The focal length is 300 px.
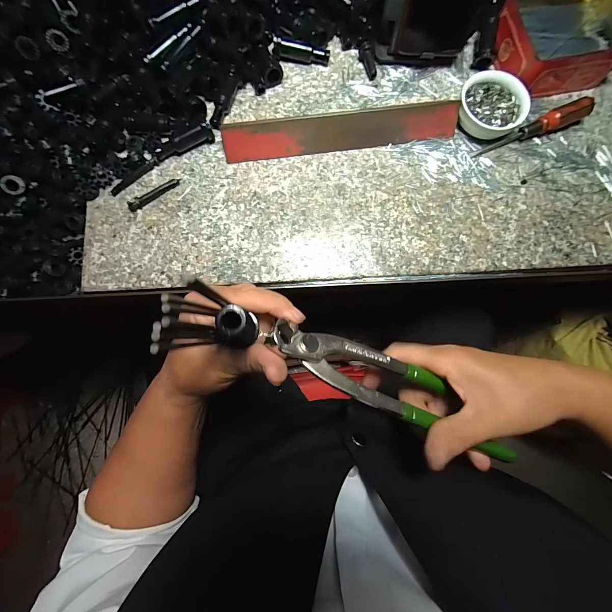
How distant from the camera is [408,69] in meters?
0.360

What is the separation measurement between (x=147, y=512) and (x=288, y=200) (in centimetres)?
31.6

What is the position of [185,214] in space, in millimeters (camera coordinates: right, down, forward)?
(-130, -99, 319)

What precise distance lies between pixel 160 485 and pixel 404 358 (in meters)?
0.223

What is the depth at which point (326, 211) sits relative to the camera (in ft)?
1.063

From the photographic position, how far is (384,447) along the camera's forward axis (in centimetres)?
24.2

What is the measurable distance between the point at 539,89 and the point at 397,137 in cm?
19.5

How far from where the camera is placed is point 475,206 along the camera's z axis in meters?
0.330

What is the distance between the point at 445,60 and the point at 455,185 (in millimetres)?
165

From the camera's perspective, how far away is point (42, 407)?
1.066 meters

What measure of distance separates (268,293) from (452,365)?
0.460 ft

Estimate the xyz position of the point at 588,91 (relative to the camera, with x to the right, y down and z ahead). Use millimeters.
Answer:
(346, -262, 362)

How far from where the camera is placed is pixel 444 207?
1.078ft

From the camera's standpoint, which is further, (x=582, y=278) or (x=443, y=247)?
(x=582, y=278)

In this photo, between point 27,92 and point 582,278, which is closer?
point 27,92

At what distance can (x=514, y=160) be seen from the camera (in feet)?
1.117

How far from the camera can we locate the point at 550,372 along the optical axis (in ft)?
0.666

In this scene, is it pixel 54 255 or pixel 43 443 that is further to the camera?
pixel 43 443

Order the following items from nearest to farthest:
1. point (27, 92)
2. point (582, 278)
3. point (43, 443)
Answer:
point (27, 92)
point (582, 278)
point (43, 443)

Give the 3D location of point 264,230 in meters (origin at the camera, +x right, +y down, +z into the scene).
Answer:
(-0.045, -0.081, 0.318)

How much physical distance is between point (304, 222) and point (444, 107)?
0.653 feet

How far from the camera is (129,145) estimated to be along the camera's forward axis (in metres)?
0.324

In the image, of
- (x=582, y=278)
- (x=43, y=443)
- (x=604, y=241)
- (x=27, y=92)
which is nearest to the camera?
(x=27, y=92)
